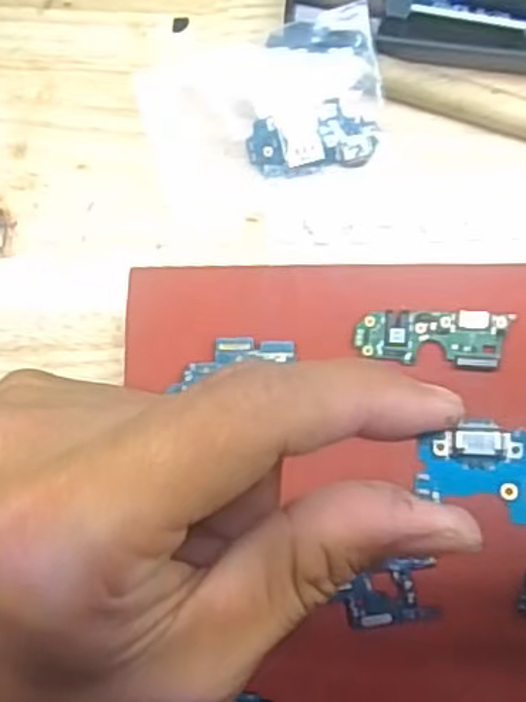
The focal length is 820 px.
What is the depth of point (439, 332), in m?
0.245
